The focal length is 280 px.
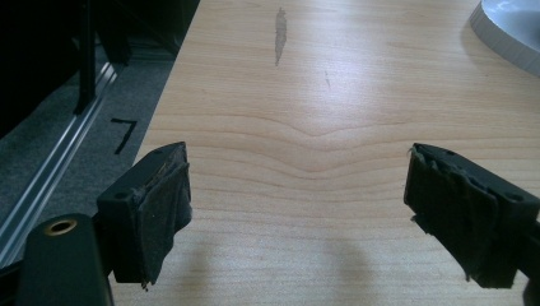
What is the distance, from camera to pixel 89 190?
95.2cm

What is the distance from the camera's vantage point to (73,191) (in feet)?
3.106

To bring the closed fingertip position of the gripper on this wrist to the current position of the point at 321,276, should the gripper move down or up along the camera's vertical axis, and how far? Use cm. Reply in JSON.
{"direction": "down", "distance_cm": 4.1}

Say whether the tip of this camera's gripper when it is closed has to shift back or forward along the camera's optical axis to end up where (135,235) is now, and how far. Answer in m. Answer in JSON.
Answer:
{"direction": "back", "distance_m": 0.048}

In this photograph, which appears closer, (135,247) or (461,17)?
(135,247)

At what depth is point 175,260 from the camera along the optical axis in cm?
11.0

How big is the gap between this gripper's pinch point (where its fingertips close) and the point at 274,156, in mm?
33

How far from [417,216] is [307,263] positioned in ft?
0.152

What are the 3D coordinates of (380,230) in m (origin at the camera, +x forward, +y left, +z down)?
(0.123, -0.049, 0.034)

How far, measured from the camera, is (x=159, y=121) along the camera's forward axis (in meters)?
0.157

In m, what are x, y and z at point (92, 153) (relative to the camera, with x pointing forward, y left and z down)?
(1.049, 0.679, 0.001)

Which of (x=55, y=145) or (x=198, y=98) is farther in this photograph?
(x=55, y=145)

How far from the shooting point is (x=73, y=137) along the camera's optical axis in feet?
3.603

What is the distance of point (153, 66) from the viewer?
1.403 meters

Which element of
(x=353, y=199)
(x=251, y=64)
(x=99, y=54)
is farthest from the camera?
(x=99, y=54)

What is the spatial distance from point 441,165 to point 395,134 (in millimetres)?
86

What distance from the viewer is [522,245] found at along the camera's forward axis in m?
0.063

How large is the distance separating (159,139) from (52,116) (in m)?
1.340

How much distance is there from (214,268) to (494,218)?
0.092m

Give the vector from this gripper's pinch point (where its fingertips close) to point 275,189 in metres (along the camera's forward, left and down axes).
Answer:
(0.020, 0.007, 0.010)

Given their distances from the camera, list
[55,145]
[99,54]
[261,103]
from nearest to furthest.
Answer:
[261,103]
[55,145]
[99,54]

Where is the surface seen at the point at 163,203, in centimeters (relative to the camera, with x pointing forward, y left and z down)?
(7.6, 2.9, 1.4)

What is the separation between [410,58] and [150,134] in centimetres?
19.5

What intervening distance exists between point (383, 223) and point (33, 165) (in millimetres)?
1279

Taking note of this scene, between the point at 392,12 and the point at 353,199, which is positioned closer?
the point at 353,199

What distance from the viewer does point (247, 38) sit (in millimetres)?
217

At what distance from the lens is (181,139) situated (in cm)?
15.0
